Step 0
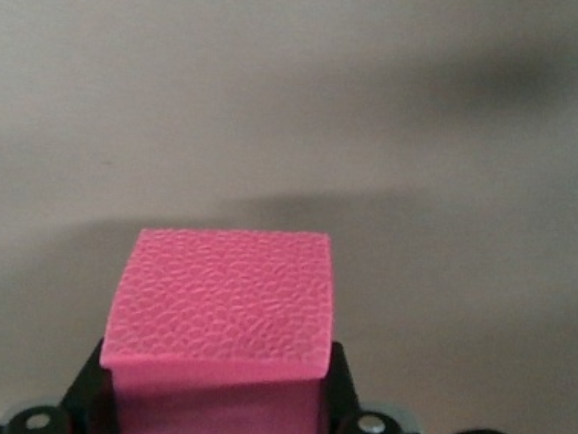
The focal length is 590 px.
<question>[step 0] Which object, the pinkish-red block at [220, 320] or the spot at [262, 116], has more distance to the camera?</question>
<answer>spot at [262, 116]</answer>
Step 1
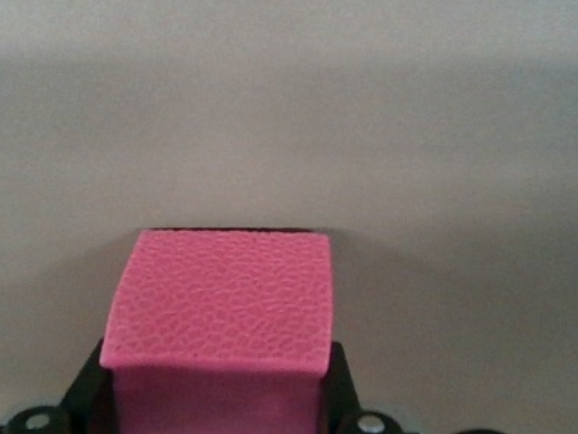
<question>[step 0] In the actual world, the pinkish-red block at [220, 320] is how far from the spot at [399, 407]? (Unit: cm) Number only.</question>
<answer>17.5</answer>
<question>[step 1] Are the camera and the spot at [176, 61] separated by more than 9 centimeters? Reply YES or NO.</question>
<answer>YES</answer>
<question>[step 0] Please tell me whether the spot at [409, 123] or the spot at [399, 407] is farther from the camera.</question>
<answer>spot at [399, 407]</answer>
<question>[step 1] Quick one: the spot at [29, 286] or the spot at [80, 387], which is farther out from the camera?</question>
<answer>spot at [29, 286]</answer>
